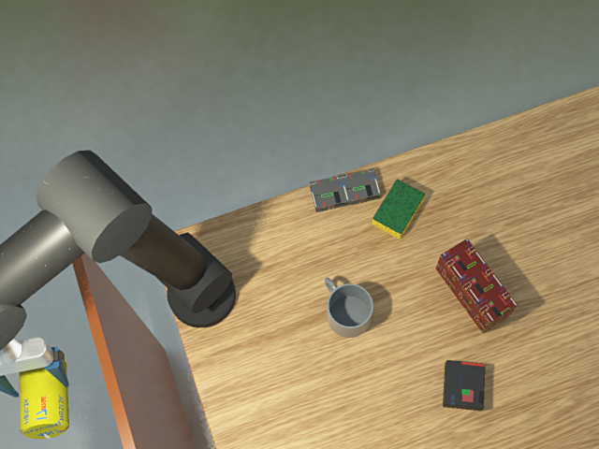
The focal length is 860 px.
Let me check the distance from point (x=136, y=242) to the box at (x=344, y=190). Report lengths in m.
0.66 meters

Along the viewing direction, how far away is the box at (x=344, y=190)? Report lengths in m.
1.78 meters

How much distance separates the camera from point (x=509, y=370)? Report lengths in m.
1.66 meters

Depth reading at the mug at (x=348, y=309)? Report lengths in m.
1.71 meters

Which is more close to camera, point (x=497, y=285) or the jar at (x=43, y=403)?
the jar at (x=43, y=403)

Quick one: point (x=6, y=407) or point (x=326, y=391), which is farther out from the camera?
point (x=6, y=407)

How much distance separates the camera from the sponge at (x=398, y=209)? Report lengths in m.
1.75 meters

